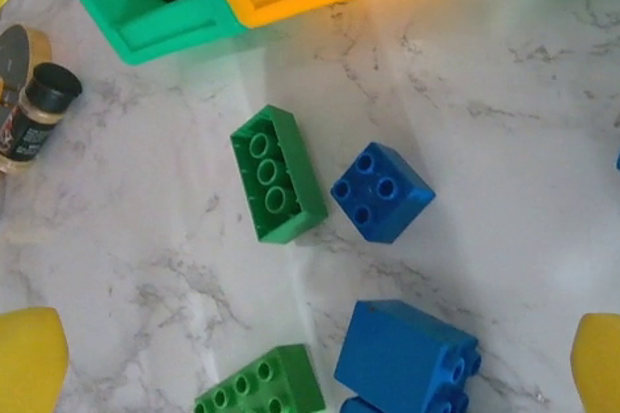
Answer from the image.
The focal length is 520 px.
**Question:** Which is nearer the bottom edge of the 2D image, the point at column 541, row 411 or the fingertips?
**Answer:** the point at column 541, row 411

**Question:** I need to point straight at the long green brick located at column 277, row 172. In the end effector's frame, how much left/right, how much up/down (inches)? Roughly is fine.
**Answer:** left by 1 inch / down by 2 inches

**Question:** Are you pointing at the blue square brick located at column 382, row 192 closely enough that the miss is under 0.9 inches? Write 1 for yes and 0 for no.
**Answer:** 0

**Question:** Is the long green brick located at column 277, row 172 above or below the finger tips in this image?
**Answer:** above

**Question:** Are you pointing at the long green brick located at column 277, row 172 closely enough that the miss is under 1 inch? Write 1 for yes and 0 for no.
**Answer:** 0

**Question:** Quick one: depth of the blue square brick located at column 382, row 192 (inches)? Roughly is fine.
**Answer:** 8 inches

